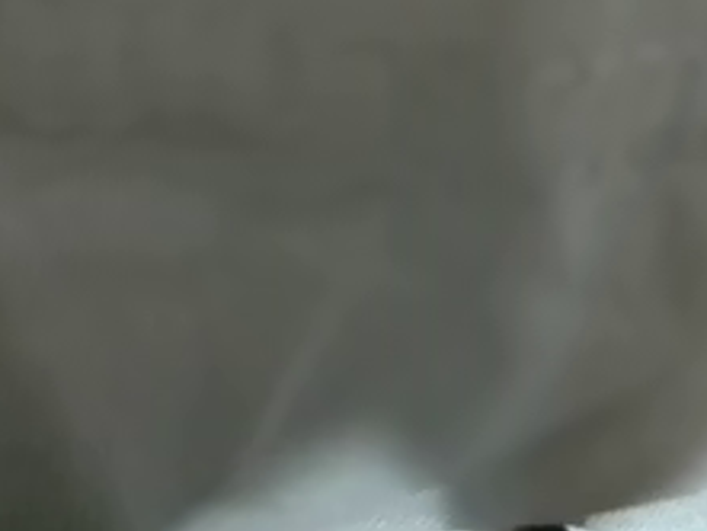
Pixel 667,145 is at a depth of ninety-five millimetres.
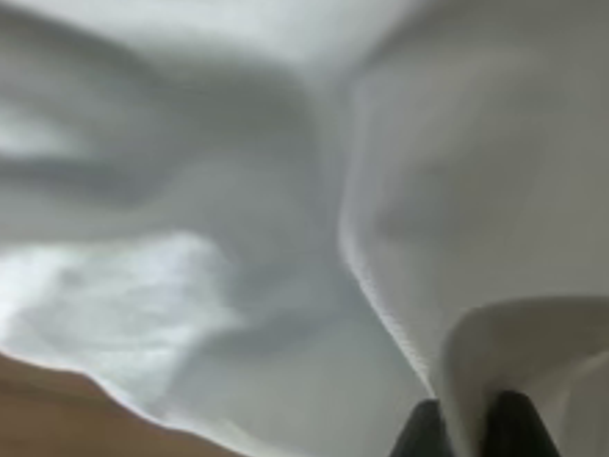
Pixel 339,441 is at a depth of two hundred nineteen millimetres.
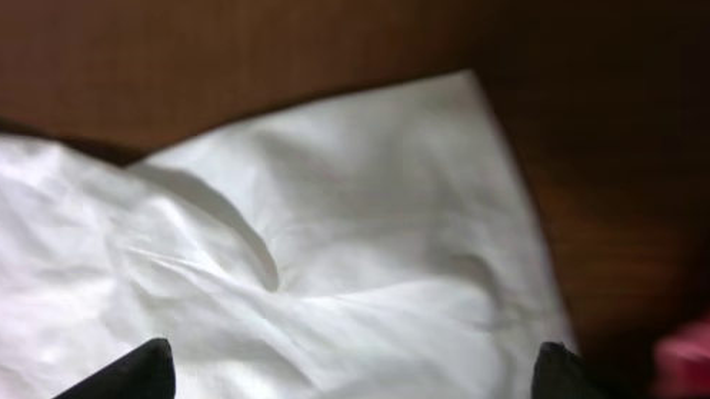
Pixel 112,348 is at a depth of two hundred millimetres.
